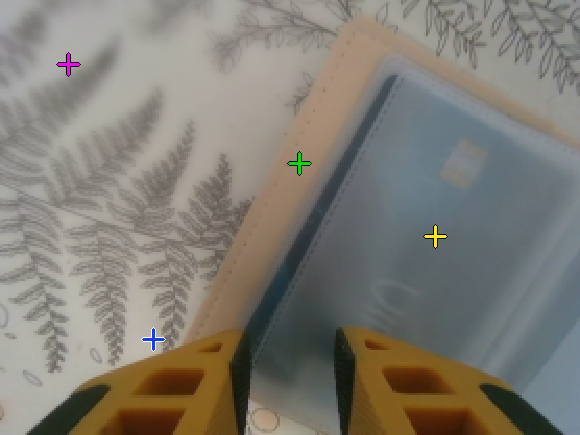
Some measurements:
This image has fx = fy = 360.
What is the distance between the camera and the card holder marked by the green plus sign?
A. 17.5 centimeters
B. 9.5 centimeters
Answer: B
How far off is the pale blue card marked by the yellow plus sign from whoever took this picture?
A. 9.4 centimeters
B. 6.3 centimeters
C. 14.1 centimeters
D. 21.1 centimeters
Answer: A
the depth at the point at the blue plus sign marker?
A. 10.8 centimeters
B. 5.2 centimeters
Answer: A
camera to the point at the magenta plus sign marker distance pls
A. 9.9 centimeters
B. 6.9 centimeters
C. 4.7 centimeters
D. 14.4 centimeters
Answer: A
